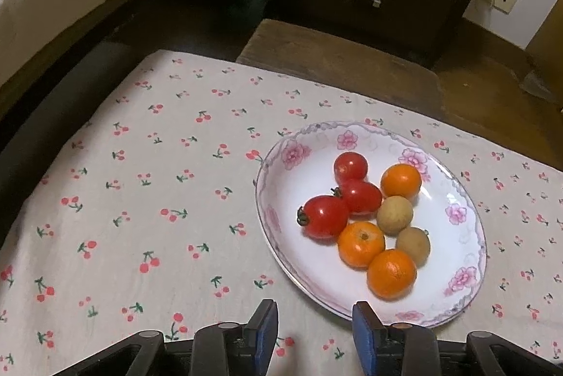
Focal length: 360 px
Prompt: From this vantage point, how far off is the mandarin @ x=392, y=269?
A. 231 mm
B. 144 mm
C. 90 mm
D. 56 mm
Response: A

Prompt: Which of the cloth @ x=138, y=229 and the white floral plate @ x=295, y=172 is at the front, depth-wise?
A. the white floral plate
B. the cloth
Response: B

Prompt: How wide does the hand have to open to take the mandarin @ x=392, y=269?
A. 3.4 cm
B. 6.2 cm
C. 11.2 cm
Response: A

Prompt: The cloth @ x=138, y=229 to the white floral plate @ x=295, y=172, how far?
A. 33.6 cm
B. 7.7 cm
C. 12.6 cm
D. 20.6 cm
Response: C

